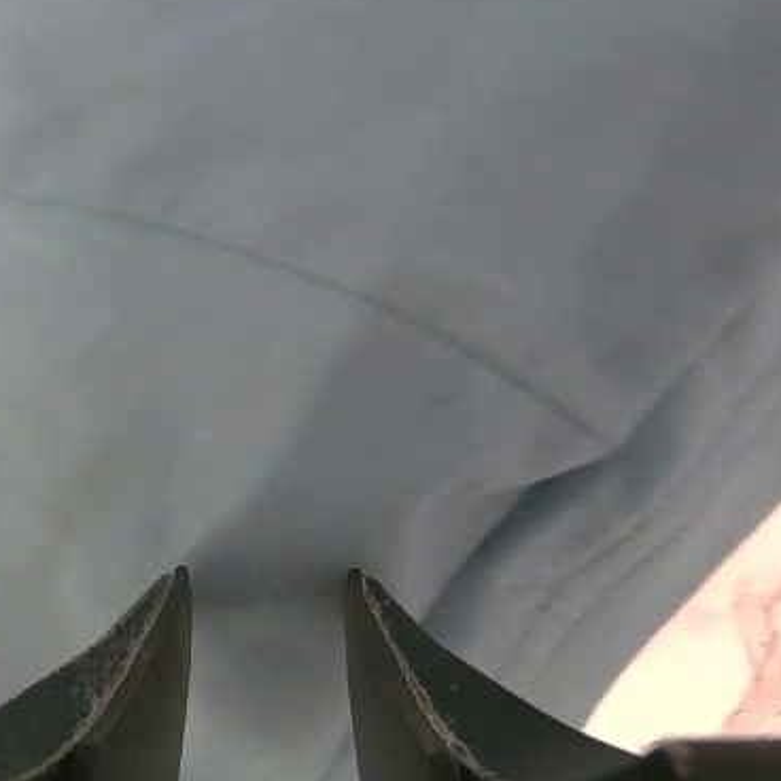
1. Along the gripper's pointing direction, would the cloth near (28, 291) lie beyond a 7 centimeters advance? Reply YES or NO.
NO.
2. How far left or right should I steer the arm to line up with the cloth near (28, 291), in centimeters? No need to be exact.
Left: 4 centimeters.
